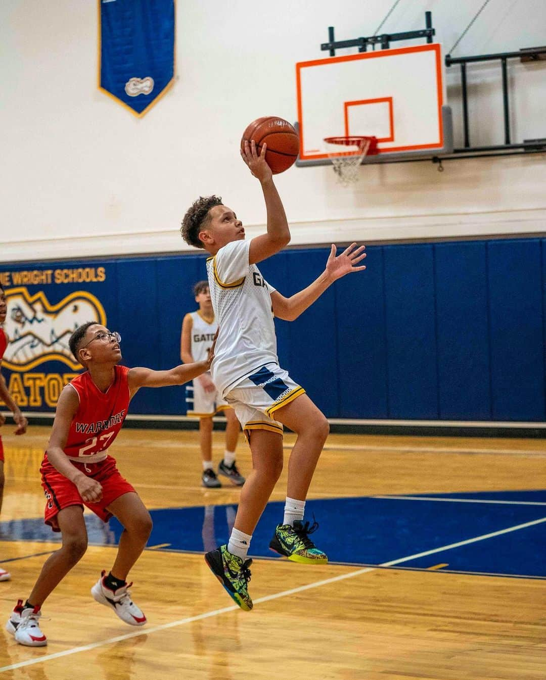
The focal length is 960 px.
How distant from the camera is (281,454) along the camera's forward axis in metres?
4.01

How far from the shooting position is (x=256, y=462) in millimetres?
3906

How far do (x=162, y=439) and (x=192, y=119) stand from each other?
13.2ft

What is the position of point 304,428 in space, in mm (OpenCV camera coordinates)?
(124, 354, 3850)

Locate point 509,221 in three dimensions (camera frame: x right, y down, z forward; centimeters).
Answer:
(255, -128, 1038)

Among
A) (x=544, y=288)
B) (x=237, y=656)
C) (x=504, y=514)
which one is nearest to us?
(x=237, y=656)

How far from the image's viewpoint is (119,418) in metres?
4.44

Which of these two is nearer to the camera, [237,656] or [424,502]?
[237,656]

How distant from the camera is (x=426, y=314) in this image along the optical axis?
1073cm

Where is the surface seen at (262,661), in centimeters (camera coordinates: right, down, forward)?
(-4, 129, 385)

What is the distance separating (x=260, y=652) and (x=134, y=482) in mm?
4550

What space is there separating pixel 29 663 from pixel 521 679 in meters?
1.94

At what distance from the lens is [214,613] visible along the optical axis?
4602mm

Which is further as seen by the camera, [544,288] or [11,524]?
[544,288]

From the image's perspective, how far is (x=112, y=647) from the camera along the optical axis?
4133 millimetres

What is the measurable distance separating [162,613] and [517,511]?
3.03m

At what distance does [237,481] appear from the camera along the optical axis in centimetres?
802

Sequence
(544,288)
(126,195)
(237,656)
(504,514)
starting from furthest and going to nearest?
(126,195)
(544,288)
(504,514)
(237,656)

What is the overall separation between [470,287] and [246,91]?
3687 mm

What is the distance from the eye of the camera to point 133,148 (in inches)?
491

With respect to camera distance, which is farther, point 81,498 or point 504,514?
point 504,514

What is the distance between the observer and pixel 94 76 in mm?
12703

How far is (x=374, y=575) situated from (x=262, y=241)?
223cm
